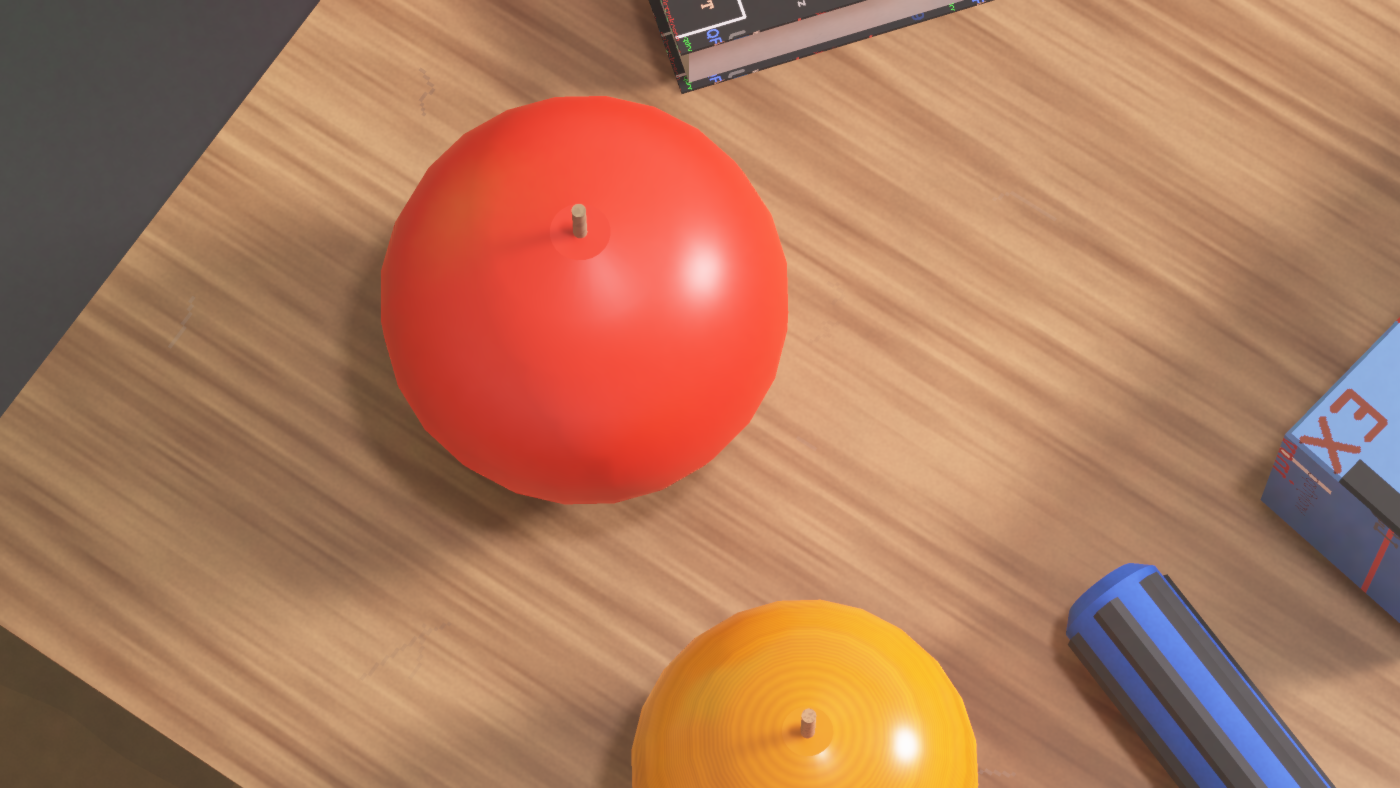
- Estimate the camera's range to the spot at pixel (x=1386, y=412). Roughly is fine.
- About 822 mm.
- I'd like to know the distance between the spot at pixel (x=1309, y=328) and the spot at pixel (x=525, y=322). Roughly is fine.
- About 162 mm.
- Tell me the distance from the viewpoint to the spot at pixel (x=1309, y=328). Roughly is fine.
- About 869 mm.
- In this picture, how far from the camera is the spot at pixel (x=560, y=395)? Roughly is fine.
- About 802 mm.
